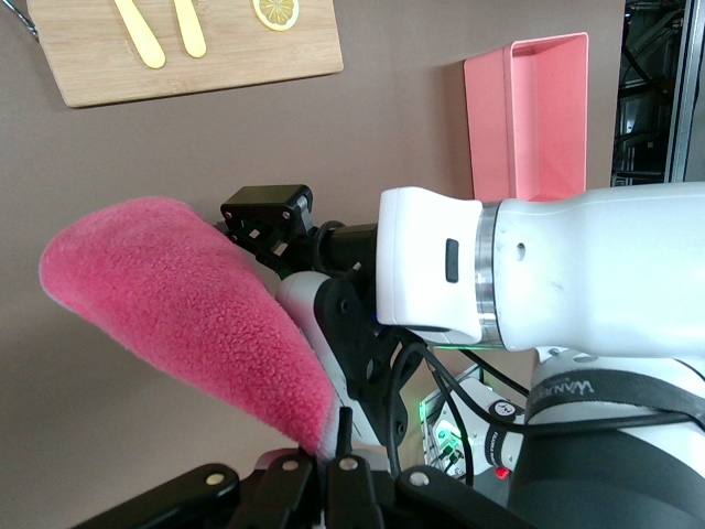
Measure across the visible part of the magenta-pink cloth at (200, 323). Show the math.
Physical span ≈ 5.4 cm
Opposite edges: (167, 373), (245, 258)
Span in pixels = √((245 − 167)² + (373 − 258)²) = 139 px
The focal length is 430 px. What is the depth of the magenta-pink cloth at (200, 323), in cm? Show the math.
Distance = focal length × physical span / span in pixels = 430 × 5.4 / 139 = 16.7 cm
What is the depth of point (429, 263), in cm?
19.6
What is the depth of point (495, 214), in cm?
20.6
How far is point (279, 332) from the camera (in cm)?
14.7
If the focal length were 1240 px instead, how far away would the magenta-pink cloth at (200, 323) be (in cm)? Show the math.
Distance = focal length × physical span / span in pixels = 1240 × 5.4 / 139 = 48.2 cm
